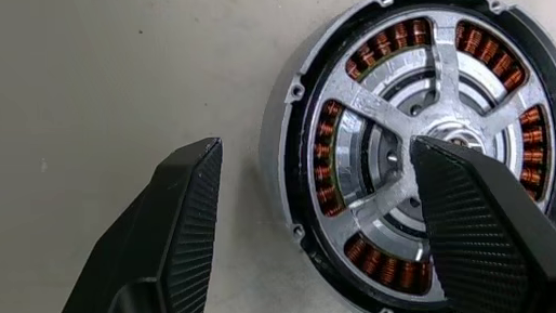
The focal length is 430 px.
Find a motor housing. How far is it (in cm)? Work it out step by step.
Location: (394, 127)
Edge pixels: (299, 243), (553, 43)
Apparent size = √((553 - 299)² + (243 - 43)²) = 323 px
Actual size ≈ 9.1 cm
Distance = focal length · actual size / apparent size = 430 · 9.1 / 323 = 12.1 cm
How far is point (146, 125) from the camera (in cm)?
12.1
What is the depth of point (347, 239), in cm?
11.3
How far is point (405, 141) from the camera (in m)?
0.112
